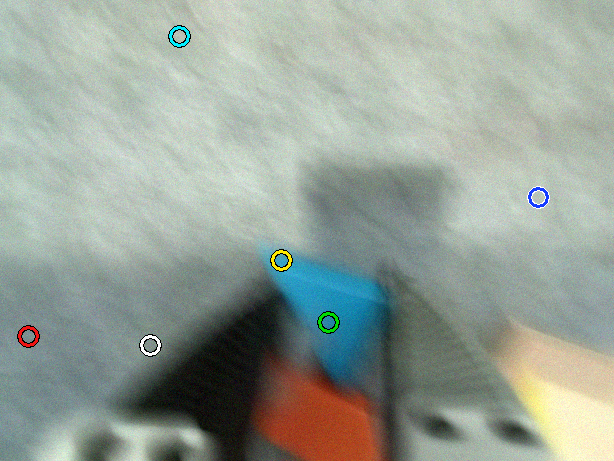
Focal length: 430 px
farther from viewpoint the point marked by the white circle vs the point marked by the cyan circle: point marked by the white circle
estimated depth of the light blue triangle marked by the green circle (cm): 11.6
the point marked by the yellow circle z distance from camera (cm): 11.3
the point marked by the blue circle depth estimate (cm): 10.9
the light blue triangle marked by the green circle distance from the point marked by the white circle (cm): 5.3
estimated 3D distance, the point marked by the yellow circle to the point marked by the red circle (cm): 7.8
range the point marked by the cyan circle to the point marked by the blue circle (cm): 9.3
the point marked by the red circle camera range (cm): 12.5
